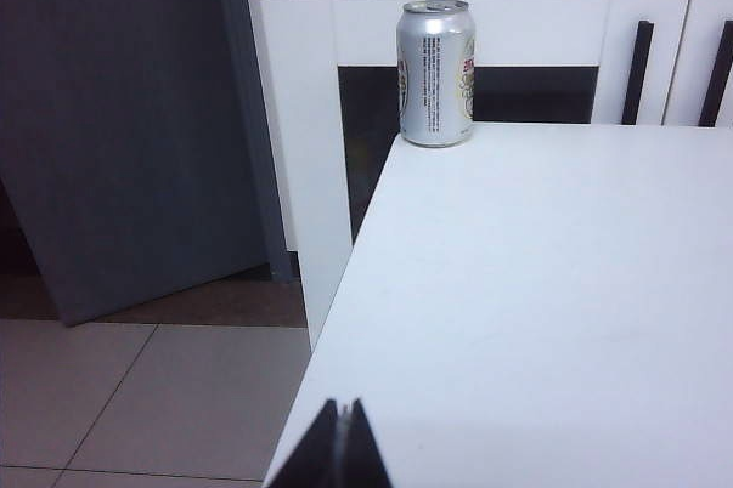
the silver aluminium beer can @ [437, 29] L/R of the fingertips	right
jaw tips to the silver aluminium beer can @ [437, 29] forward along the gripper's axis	38 centimeters
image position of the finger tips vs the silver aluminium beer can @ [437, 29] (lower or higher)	lower
